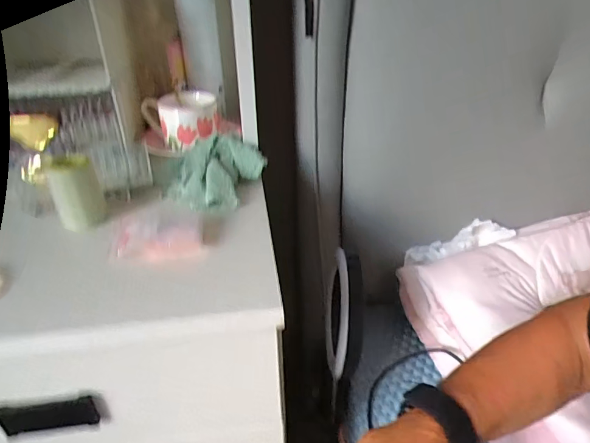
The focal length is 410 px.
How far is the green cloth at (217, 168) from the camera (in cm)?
46.5
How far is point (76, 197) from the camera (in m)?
0.37
